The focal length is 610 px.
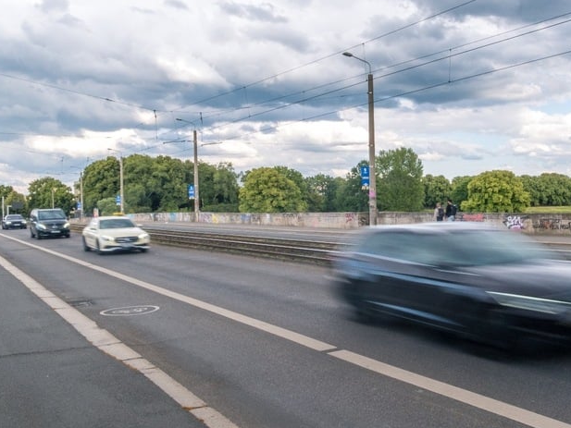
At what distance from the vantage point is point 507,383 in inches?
213

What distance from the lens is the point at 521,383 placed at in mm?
5391

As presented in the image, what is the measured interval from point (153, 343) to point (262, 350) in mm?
1503

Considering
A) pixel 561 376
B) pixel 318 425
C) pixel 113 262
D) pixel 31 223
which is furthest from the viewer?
pixel 31 223

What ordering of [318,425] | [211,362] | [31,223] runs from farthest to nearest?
[31,223]
[211,362]
[318,425]

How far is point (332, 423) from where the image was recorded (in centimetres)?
463

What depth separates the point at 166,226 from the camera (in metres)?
57.0

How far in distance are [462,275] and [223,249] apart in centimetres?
1658

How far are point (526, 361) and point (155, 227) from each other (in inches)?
1816

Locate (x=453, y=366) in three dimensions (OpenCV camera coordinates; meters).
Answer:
(1.69, 1.53, 6.03)

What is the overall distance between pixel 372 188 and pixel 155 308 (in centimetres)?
2238

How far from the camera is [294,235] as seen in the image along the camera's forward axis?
32058mm

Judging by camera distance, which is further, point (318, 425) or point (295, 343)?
point (295, 343)

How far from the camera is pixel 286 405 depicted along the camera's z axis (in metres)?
5.12

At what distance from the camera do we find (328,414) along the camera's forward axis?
4.83 meters

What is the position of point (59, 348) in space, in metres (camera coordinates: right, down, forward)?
(-2.66, 1.60, 7.57)

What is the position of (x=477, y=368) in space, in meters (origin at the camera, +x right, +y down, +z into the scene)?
(1.90, 1.53, 5.92)

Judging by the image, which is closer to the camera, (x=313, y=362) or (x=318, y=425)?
(x=318, y=425)

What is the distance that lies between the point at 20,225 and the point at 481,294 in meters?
59.0

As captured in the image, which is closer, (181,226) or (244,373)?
(244,373)

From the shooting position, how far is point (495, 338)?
6.10 meters

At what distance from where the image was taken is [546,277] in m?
6.17

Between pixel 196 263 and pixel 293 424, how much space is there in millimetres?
13315
